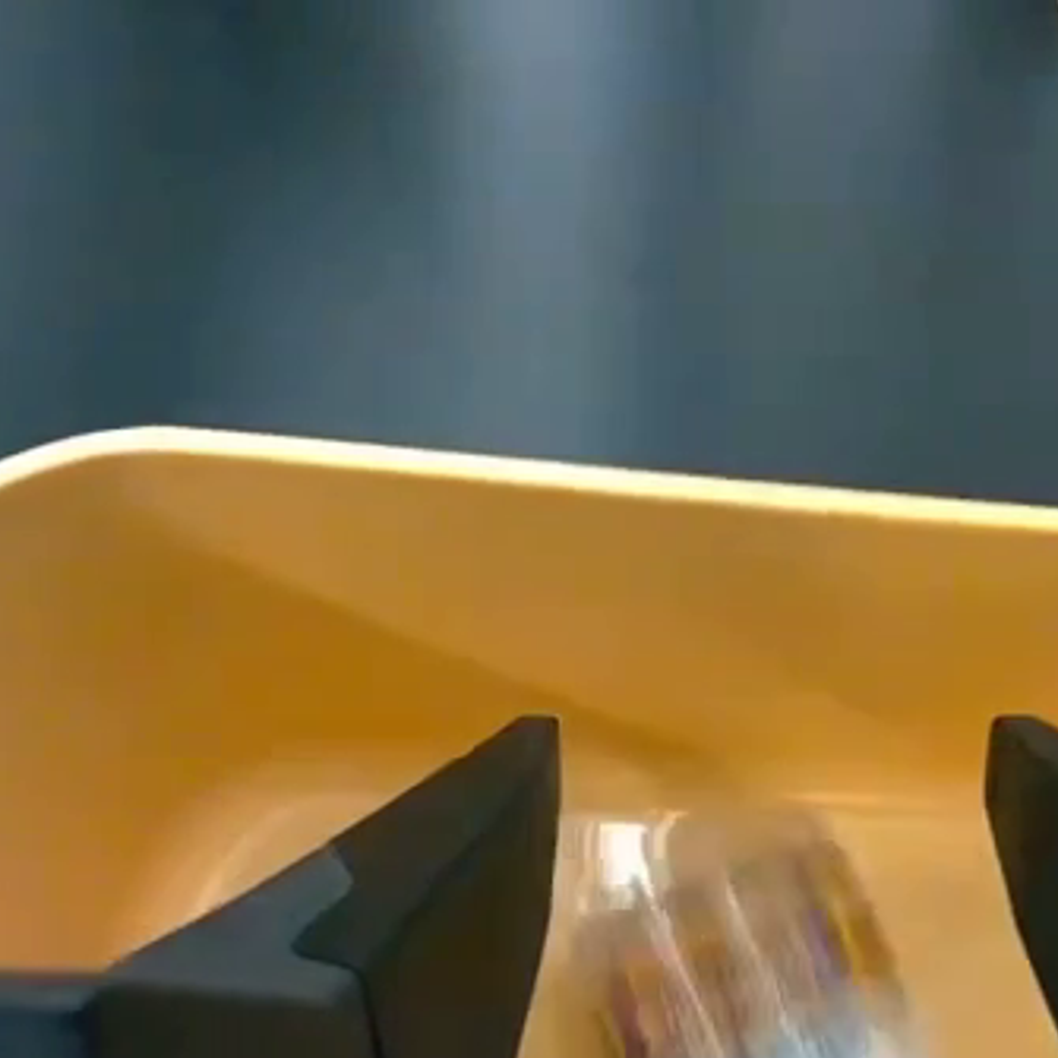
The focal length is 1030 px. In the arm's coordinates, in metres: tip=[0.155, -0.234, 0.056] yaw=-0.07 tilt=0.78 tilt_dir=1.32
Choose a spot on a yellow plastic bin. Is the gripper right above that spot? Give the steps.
Yellow plastic bin: at (611, 585)
Spot straight below the gripper: (677, 855)
Error right in the image ≈ -0.017 m
Error up in the image ≈ 0.024 m
Image right, in the arm's axes = (cos(yaw), sin(yaw)) = (cos(-0.07), sin(-0.07)) = (0.998, -0.070)
Image up, in the arm's axes = (-sin(yaw), cos(yaw)) = (0.070, 0.998)
Move = error right · image right + error up · image up = -0.017 · (0.998, -0.070) + 0.024 · (0.070, 0.998) = (-0.015, 0.025) m
Goal = tip + move = (0.155, -0.234) + (-0.015, 0.025) = (0.140, -0.209) m
Length of the move = √((-0.015)² + 0.025²) = 0.029 m
Lined up (within 0.02 m)? 0.029 ≥ 0.02, so no
